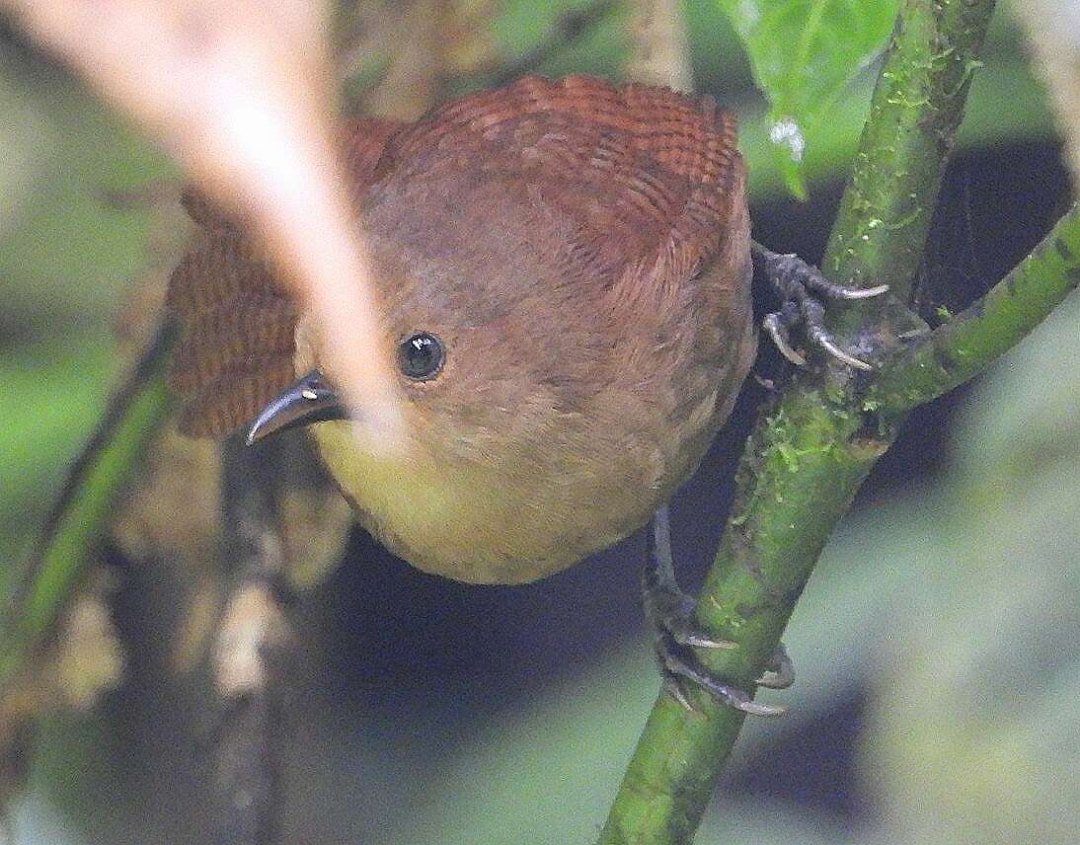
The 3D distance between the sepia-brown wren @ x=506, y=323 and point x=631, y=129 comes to 3.3 centimeters.
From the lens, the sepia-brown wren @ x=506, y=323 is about 25.5 centimeters away.
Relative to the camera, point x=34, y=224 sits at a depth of 29.2 centimeters.
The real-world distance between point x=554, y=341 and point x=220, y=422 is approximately 5.4 centimeters.
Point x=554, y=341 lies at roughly 25.8 centimeters from the camera.
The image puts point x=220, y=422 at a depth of 28.8 centimeters.
